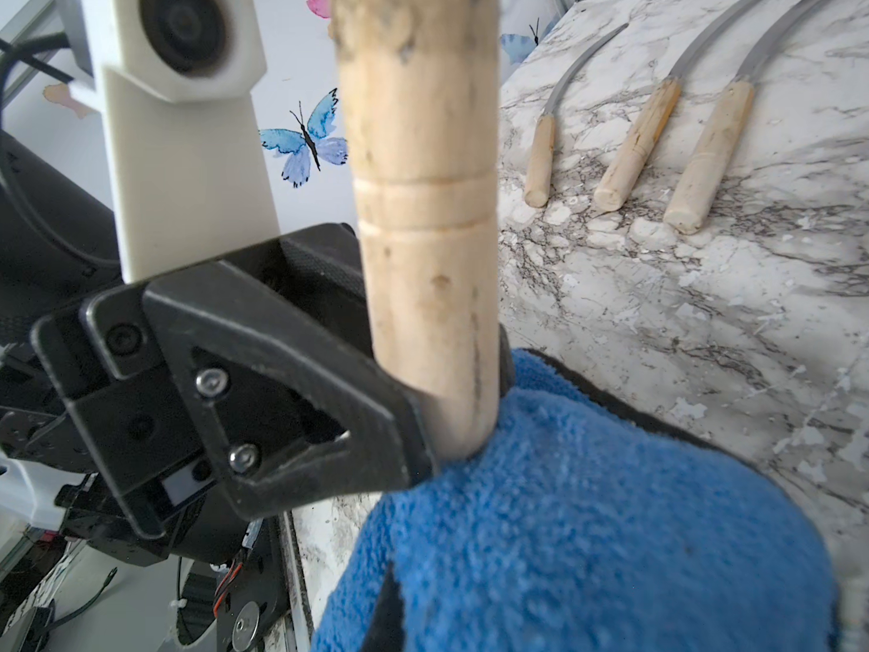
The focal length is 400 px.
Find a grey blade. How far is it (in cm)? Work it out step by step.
Position in the image: (570, 73)
Edge pixels: (543, 109), (613, 30)
Span in the image = sqrt((613 - 543)^2 + (109 - 30)^2) = 106 px
True span ≈ 13.4 cm
Depth = focal length * true span / span in the image = 400 * 13.4 / 106 = 50.6 cm
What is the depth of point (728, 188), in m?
0.272
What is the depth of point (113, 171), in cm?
9.2
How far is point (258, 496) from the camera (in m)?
0.098
